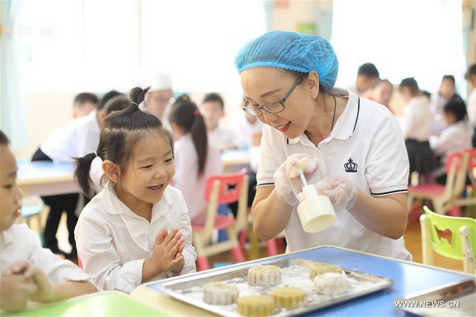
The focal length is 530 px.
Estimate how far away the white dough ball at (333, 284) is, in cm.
108.3
